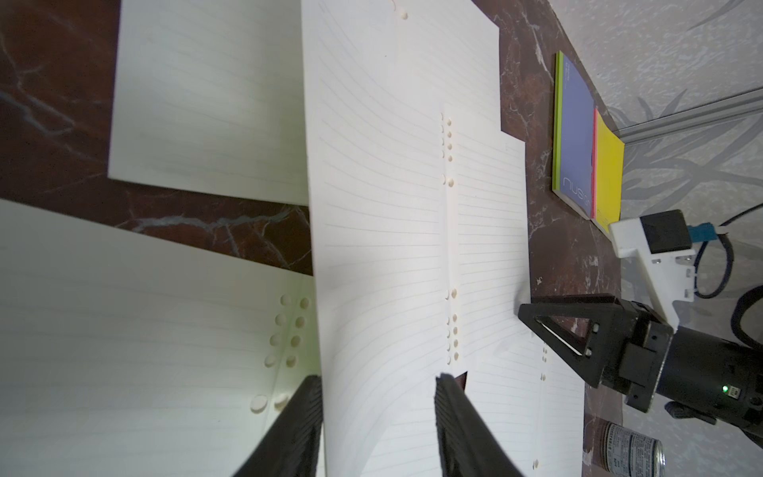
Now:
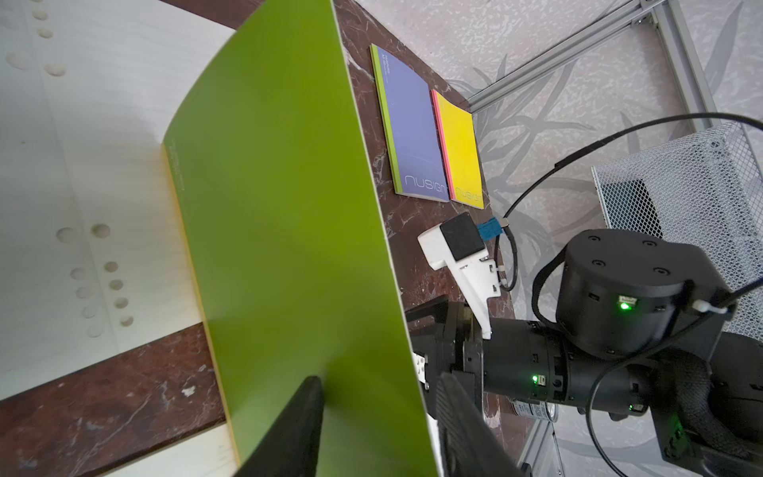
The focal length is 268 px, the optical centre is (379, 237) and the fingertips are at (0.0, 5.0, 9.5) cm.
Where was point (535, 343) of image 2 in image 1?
[731, 356]
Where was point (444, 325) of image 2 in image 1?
[621, 306]
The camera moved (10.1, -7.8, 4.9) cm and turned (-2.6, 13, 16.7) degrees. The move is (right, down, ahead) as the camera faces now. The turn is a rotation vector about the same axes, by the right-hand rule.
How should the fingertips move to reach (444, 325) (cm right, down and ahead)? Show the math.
Match in image 1: (621, 306)
Lens distortion: small
Corrected for the turn = (621, 306) rotated by (2.6, -13, -16.7) degrees = (534, 231)
Disparity in y = 231 − 325 = -94 px
Pixels from centre = 231 − 237 = -6 px
Depth = (focal length × move down − pixels from centre × move ahead) ÷ disparity = (268 × (-7.8) − (-6) × 4.9) ÷ (-94) = (-2090.4 − (-29.4)) ÷ (-94) = -2061 ÷ (-94) = 21.9 cm
Right of the camera ≈ 5.3 cm
Down from the camera ≈ 6.8 cm
From the fingertips = (right, down, depth) − fingertips = (5.3, 6.8, 21.9) − (0.0, 5.0, 9.5) = (5.3, 1.8, 12.4) cm
Between the fingers? no
